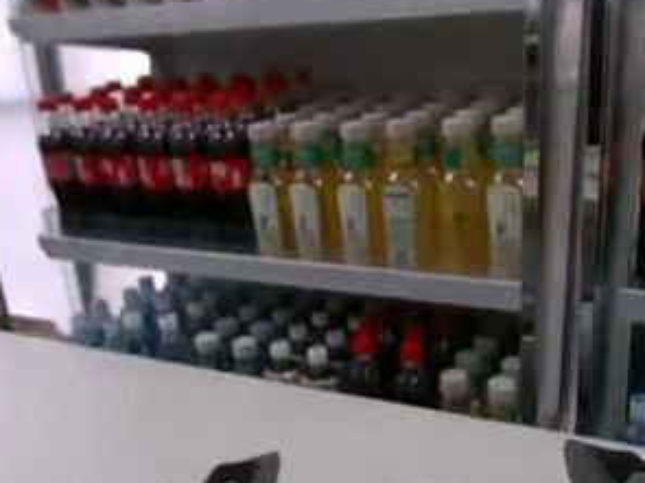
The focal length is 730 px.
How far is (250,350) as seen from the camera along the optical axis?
1160 millimetres

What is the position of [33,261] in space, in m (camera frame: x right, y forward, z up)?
(-0.925, 2.472, -0.071)

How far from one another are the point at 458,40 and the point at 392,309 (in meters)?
0.45

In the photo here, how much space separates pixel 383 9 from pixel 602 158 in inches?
12.90

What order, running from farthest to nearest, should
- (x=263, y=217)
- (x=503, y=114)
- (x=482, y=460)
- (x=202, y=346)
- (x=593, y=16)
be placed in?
(x=202, y=346) → (x=263, y=217) → (x=503, y=114) → (x=593, y=16) → (x=482, y=460)

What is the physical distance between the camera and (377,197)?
3.241 ft

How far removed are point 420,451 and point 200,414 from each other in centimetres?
15.7

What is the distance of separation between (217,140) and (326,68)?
1.045 ft

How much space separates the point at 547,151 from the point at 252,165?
0.49 m

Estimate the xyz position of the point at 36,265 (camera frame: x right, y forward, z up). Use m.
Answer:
(-0.919, 2.473, -0.085)

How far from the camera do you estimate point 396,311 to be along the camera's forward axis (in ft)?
3.78

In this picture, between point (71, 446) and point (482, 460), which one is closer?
point (482, 460)

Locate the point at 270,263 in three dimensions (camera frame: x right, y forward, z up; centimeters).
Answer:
(-7.3, 106.6, -3.4)

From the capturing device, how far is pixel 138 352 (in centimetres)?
135.5

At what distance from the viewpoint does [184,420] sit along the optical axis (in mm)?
478

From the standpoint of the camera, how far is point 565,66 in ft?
2.32

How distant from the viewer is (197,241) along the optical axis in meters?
1.17

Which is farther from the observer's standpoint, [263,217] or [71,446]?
[263,217]

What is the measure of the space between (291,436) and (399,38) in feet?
3.05

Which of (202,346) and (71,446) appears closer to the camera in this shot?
(71,446)

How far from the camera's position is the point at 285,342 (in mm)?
1154

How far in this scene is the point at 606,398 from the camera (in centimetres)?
85.4

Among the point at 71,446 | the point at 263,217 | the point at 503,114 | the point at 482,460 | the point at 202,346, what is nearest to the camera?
the point at 482,460
